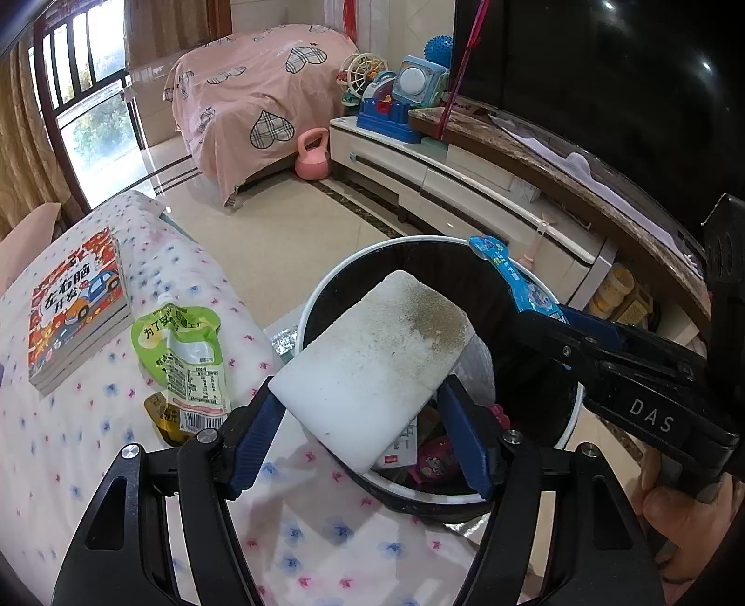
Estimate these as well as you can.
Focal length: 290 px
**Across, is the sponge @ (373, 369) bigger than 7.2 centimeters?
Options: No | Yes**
No

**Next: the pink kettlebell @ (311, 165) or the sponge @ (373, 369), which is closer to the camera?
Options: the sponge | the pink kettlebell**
the sponge

